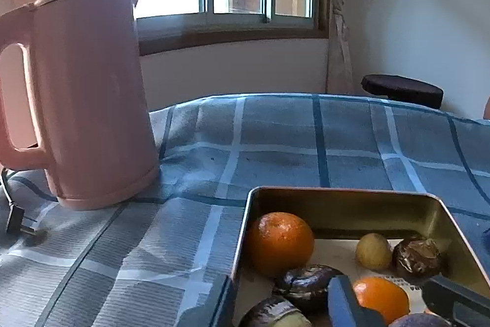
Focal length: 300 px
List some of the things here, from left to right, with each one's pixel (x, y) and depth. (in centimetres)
orange fruit: [278, 243]; 19.0 cm
orange fruit: [381, 295]; 15.8 cm
black stool: [394, 87]; 186.9 cm

